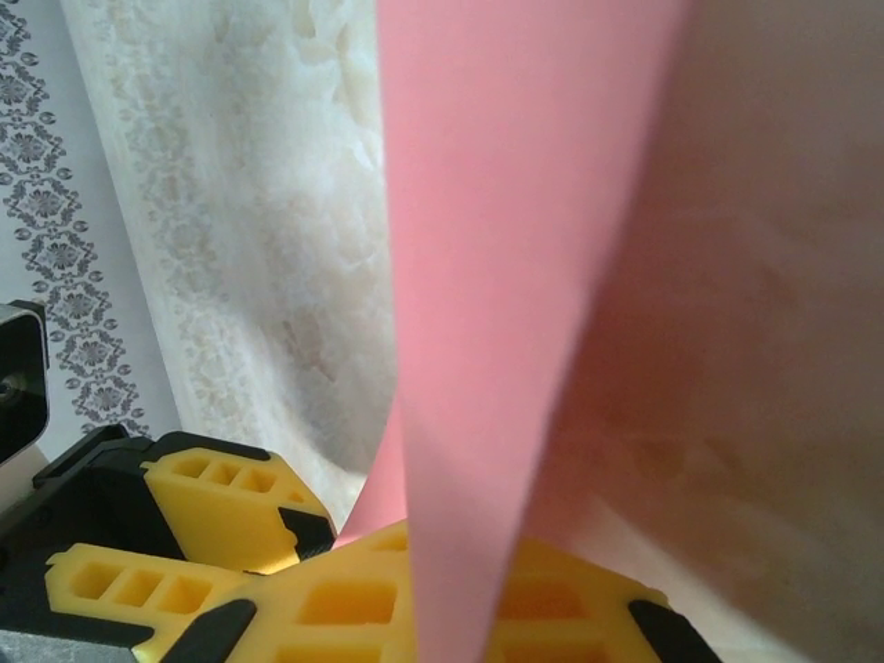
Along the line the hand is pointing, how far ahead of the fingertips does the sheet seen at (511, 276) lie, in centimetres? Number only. 2.6
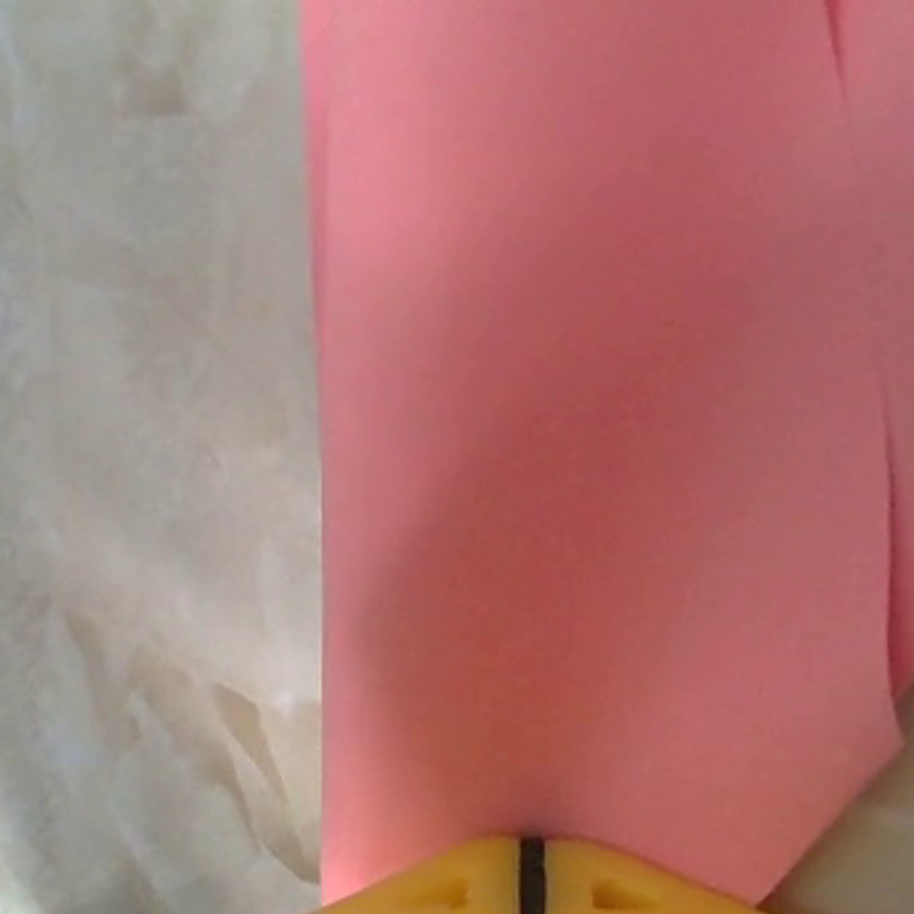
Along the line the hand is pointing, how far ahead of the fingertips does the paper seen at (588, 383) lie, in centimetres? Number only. 0.5
